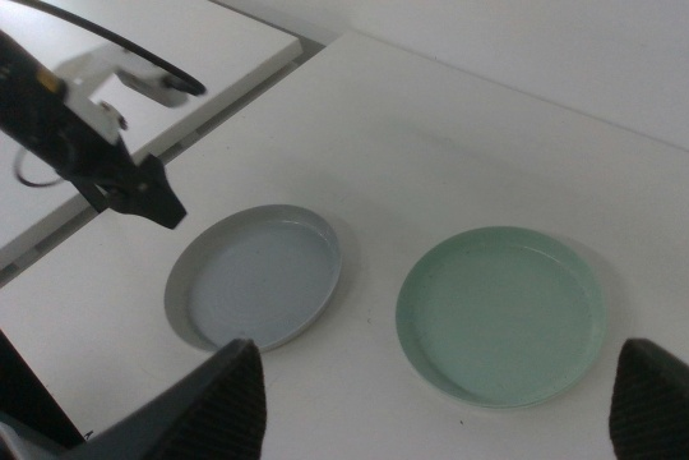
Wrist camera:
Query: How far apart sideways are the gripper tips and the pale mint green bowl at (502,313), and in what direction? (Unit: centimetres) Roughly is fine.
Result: right 8 centimetres
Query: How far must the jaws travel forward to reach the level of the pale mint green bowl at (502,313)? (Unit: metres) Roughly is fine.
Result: ~0.37 metres
